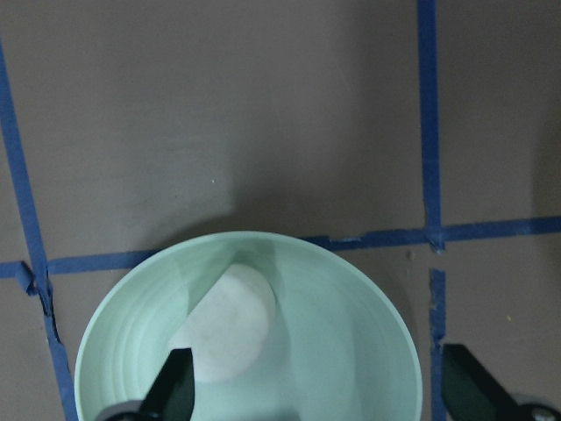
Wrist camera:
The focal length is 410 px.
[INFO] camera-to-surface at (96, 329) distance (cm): 23
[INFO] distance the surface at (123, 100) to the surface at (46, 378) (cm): 18
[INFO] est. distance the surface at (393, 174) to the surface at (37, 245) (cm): 22
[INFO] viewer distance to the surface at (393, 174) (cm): 24
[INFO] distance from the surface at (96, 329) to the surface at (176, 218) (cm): 8
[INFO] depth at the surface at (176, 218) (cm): 24
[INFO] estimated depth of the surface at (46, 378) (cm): 26
